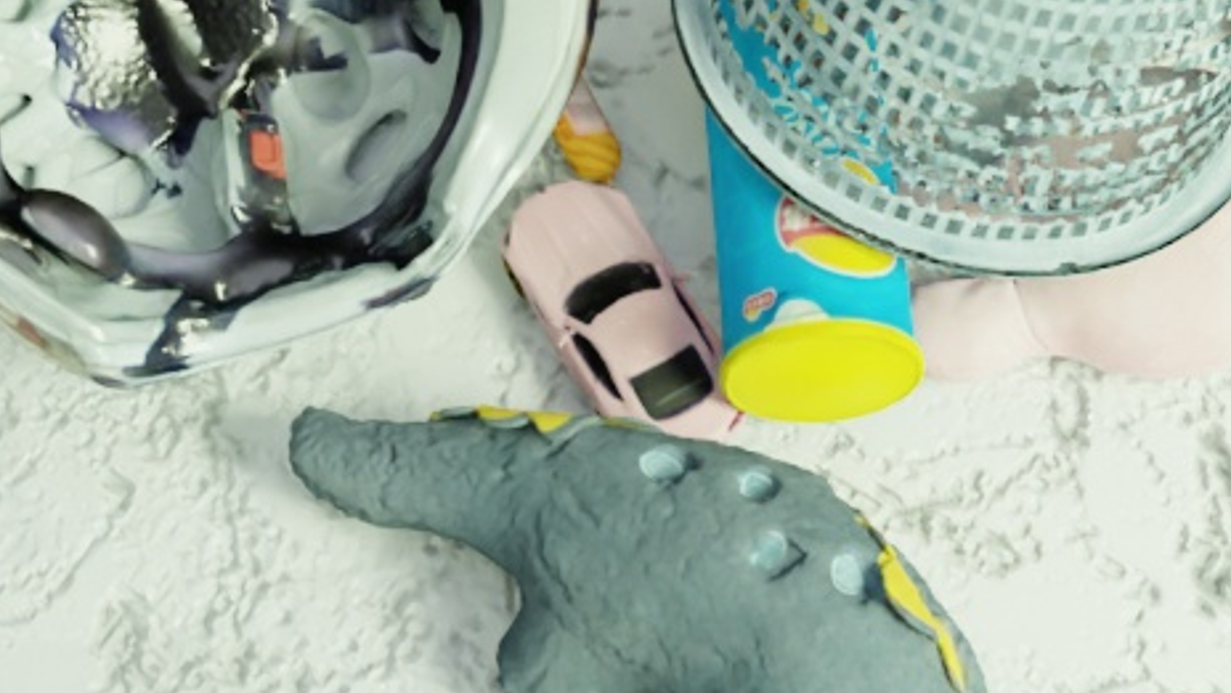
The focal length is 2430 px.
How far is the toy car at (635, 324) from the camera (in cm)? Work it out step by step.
Edges: (550, 184), (703, 439)
Real size ≈ 10.9 cm
Apparent size = √((703 − 550)² + (439 − 184)²) = 297 px
Distance = focal length × real size / apparent size = 2430 × 10.9 / 297 = 89.2 cm
